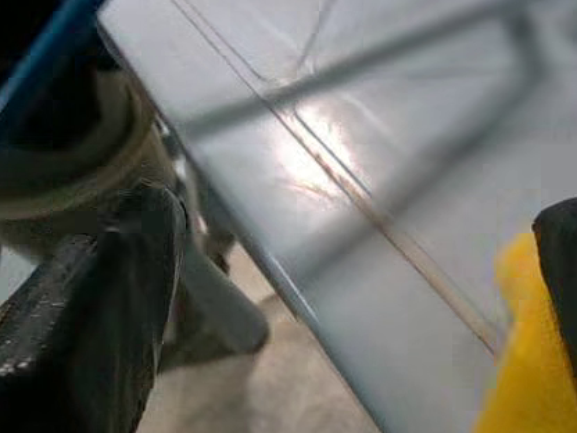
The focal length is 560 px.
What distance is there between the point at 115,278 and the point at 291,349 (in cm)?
93.5

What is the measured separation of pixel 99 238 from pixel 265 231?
0.098 m

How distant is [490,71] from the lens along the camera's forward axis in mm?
184

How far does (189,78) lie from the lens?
0.240 m

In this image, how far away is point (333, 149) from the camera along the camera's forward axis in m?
0.188

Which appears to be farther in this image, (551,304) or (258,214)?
(258,214)

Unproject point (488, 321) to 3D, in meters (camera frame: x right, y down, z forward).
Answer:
(0.047, 0.025, 0.129)

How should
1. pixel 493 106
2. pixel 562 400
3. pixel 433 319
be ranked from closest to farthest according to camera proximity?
1. pixel 562 400
2. pixel 433 319
3. pixel 493 106

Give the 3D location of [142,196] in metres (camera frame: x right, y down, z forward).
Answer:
(-0.024, -0.003, 0.095)

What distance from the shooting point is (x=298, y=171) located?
187 millimetres

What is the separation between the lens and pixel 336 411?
90.3 cm

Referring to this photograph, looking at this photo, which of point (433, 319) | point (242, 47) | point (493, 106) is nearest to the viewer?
point (433, 319)

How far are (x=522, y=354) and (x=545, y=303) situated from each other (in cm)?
1.1

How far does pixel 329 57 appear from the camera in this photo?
0.713 feet

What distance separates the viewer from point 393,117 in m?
0.188

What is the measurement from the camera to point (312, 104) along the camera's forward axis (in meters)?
0.205

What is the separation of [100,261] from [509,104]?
5.63 inches

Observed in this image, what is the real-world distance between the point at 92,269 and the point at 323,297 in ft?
0.288

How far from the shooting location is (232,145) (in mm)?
207

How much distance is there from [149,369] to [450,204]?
10.1 centimetres

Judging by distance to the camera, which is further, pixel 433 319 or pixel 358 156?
pixel 358 156

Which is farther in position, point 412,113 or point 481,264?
point 412,113

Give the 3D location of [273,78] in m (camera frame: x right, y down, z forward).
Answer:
(-0.006, -0.054, 0.222)
